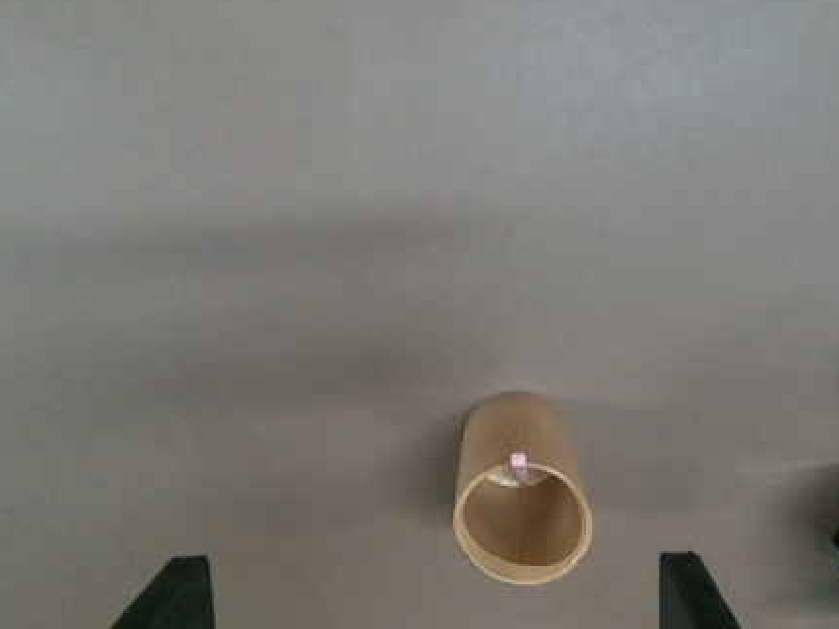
What is the depth value of the tan wooden cup at [520, 518] (metres)? Just the number. 0.515
In the left-right direction, how far is the tan wooden cup at [520, 518] from the fingers (metres)? Just the number. Count right as positive. +0.035
